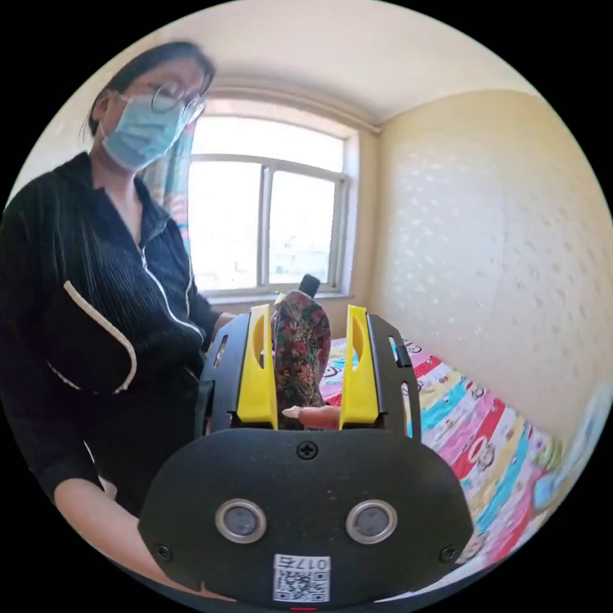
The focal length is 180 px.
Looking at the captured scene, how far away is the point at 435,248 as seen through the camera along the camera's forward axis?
3.937 feet

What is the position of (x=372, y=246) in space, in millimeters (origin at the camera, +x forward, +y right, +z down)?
(1847, 765, -734)

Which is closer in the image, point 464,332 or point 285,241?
point 464,332

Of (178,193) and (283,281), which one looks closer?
(178,193)

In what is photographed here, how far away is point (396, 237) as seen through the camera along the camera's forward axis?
1.566 meters

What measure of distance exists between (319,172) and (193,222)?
1321 millimetres

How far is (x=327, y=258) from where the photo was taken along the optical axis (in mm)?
1963

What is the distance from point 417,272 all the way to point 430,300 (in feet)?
0.904

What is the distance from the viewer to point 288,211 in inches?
63.45

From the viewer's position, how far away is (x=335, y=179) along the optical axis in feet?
5.238

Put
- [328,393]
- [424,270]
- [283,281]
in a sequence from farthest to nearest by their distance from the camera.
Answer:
[283,281] → [424,270] → [328,393]

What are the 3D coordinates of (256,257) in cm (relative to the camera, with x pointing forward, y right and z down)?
(164.3, -46.5, -51.9)

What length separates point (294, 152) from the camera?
1.394m

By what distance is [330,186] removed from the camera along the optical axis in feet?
5.429

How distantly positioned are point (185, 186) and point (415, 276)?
2107 mm

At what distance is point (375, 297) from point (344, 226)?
87.6cm

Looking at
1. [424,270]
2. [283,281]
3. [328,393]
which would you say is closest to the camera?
[328,393]

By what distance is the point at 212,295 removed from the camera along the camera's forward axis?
152.4 cm

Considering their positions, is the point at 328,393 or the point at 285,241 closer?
the point at 328,393

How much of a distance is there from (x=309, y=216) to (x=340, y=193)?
47.1 cm

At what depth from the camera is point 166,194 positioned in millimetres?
916

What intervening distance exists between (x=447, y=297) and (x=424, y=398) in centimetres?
82.0

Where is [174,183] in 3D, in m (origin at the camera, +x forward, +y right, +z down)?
(0.921, -0.976, -0.961)
